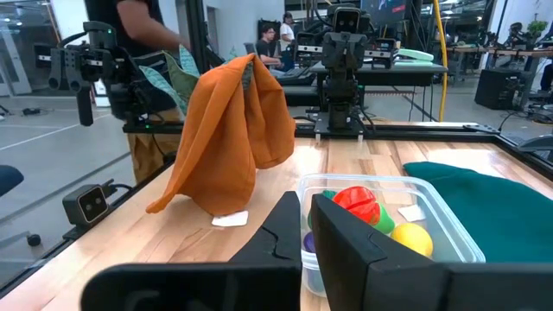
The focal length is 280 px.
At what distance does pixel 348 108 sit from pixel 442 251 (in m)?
0.492

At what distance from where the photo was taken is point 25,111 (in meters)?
4.673

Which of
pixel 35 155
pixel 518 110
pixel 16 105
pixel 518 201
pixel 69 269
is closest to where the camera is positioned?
pixel 69 269

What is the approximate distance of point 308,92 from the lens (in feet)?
3.538

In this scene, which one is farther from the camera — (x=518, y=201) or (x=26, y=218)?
(x=26, y=218)

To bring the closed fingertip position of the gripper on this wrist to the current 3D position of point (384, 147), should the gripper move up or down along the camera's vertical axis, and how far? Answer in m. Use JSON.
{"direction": "up", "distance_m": 0.042}

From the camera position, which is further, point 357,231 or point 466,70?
point 466,70

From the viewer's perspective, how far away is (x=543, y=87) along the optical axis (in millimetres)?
3751

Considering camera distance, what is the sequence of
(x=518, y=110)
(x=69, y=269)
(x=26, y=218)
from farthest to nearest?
(x=518, y=110) → (x=26, y=218) → (x=69, y=269)

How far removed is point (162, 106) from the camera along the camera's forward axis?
2.802 ft

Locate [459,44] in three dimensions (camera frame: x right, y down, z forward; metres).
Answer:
(3.115, -1.897, 4.685)

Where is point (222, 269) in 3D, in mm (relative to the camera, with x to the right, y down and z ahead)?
(-7, 14, 36)

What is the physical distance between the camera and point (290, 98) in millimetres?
1101

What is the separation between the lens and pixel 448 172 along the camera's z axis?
481 millimetres

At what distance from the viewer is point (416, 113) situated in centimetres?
341.8

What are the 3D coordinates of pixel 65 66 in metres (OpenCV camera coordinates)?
(-0.453, -0.196, 0.605)

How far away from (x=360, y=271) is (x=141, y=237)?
1.282 feet

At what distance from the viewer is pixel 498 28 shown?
432.3 centimetres

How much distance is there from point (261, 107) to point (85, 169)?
9.394 feet

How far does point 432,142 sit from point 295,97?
21.38 inches

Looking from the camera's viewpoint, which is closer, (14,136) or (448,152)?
(448,152)

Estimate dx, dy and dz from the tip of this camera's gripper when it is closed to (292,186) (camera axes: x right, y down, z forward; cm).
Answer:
(2.2, 3.3, 39.3)

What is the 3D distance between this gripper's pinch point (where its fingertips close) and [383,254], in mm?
49

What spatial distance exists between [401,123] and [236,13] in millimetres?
4561

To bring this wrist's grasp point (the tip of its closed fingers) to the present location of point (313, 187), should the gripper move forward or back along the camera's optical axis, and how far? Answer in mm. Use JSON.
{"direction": "forward", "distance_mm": 276}

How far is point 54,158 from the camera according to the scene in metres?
2.982

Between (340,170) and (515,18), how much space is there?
5.418 meters
